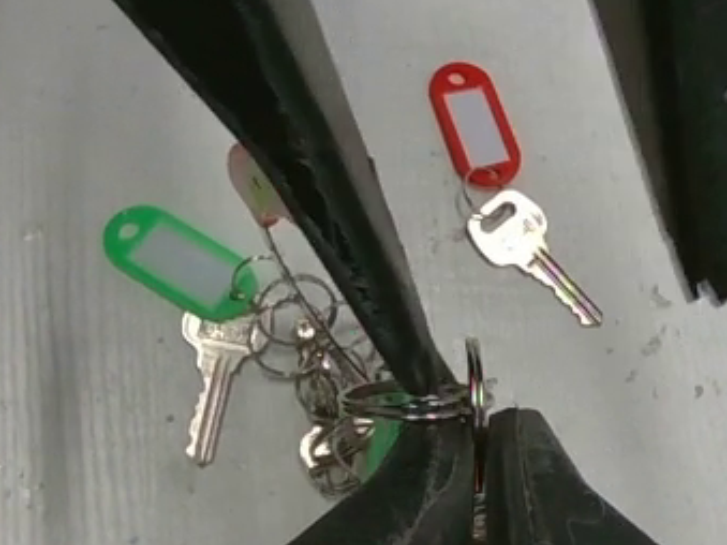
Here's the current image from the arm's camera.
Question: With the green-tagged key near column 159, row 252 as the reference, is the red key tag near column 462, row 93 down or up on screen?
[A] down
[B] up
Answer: B

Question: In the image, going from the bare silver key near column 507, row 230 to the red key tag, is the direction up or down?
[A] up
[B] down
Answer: A

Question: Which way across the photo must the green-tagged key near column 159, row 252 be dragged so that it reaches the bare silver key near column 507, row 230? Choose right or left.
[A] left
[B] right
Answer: B

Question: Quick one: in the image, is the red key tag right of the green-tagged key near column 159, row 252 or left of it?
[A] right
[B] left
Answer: A

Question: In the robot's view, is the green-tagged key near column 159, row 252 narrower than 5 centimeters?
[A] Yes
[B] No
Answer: A

